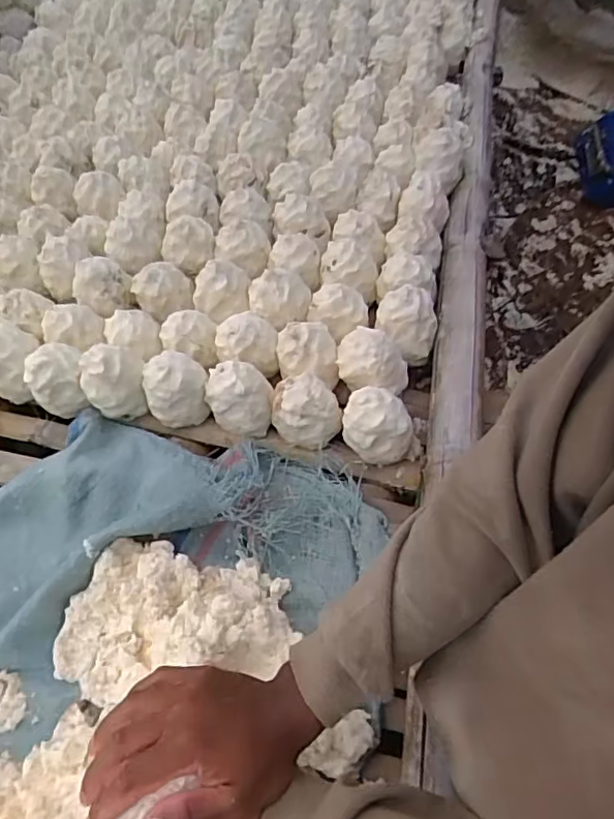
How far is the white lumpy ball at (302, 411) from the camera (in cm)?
77.4
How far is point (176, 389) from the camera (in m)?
0.749
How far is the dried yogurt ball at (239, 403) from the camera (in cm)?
78.4
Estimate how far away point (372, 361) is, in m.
0.757
